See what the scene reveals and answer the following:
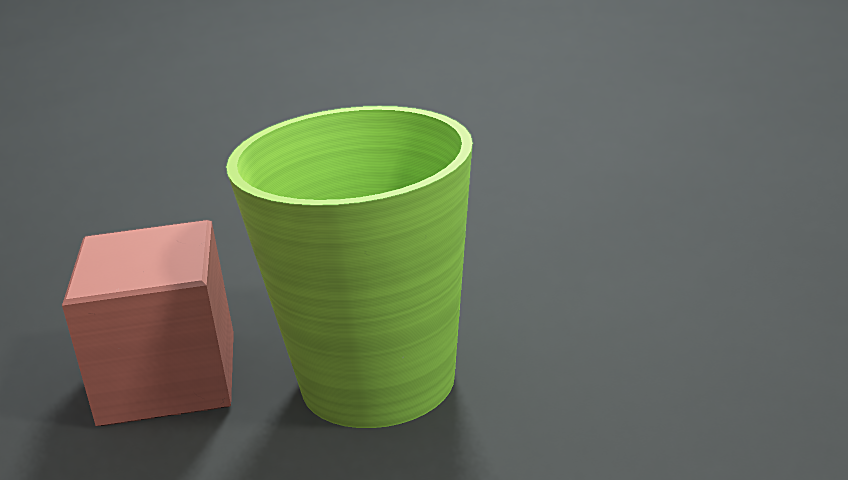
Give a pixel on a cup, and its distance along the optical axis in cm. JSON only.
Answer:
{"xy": [361, 255], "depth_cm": 29.0}

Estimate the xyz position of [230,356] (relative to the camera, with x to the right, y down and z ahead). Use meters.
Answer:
(-0.065, 0.039, 0.360)

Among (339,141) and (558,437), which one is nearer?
(558,437)

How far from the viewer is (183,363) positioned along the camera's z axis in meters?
0.332

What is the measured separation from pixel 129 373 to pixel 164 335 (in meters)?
0.018

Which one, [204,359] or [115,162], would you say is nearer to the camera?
[204,359]

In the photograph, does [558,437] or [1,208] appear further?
[1,208]

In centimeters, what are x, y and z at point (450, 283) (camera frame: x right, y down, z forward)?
(0.8, 1.3, 31.4)

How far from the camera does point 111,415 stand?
0.337m

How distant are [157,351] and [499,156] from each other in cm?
22.3

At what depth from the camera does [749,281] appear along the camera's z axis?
1.264 ft

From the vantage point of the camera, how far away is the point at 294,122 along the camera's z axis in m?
0.336

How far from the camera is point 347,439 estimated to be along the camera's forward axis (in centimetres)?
32.4

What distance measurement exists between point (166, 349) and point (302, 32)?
421 mm

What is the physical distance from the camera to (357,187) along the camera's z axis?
0.349 metres

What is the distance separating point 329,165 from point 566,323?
9.9 cm

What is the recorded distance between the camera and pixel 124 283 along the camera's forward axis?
1.062 feet

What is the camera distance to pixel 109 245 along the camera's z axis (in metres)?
0.347
